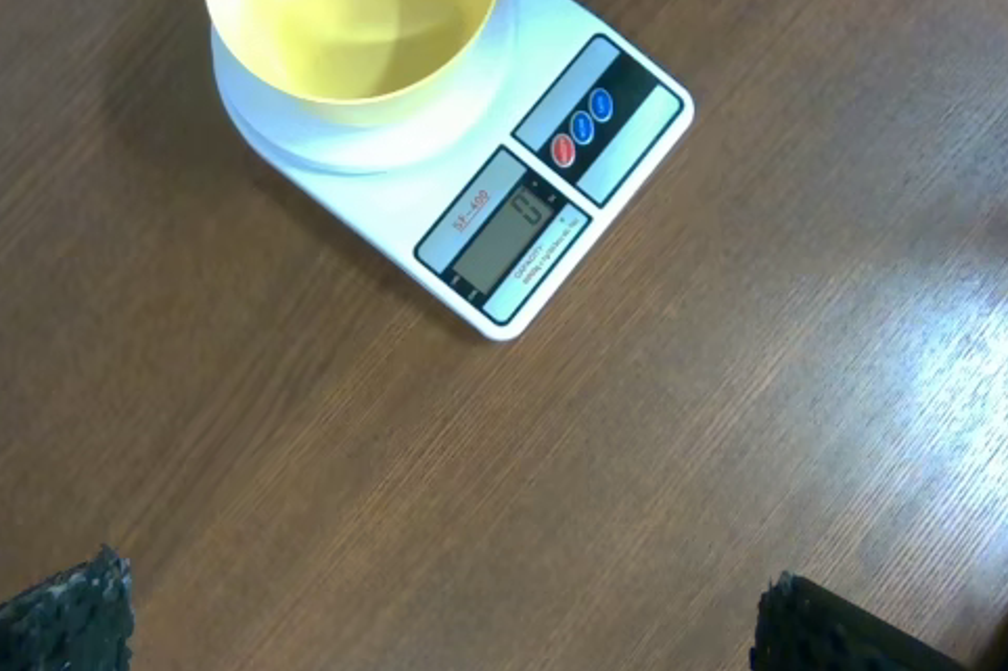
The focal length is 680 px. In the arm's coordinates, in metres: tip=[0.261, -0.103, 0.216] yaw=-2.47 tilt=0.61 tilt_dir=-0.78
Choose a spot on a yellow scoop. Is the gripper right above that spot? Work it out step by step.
Yellow scoop: pixel (350, 49)
Going straight down, the gripper lands at: (488, 511)
Gap right in the image ≈ -0.063 m
Gap up in the image ≈ 0.207 m
Image right, in the arm's axes = (cos(yaw), sin(yaw)) = (cos(-2.47), sin(-2.47)) = (-0.783, -0.622)
Image up, in the arm's axes = (-sin(yaw), cos(yaw)) = (0.622, -0.783)
Move = gap right × image right + gap up × image up = -0.063 × (-0.783, -0.622) + 0.207 × (0.622, -0.783) = (0.178, -0.123) m
Goal = tip + move = (0.261, -0.103) + (0.178, -0.123) = (0.439, -0.226) m
Length of the move = √(0.178² + (-0.123)²) = 0.216 m
Lined up (within 0.02 m)? 0.216 ≥ 0.02, so no
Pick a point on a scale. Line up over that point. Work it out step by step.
Scale: pixel (484, 187)
Going straight down, the gripper lands at: (488, 511)
Gap right in the image ≈ -0.002 m
Gap up in the image ≈ 0.150 m
Image right, in the arm's axes = (cos(yaw), sin(yaw)) = (cos(-2.47), sin(-2.47)) = (-0.783, -0.622)
Image up, in the arm's axes = (-sin(yaw), cos(yaw)) = (0.622, -0.783)
Move = gap right × image right + gap up × image up = -0.002 × (-0.783, -0.622) + 0.150 × (0.622, -0.783) = (0.095, -0.116) m
Goal = tip + move = (0.261, -0.103) + (0.095, -0.116) = (0.356, -0.219) m
Length of the move = √(0.095² + (-0.116)²) = 0.150 m
Lined up already (within 0.02 m)? 0.150 ≥ 0.02, so no
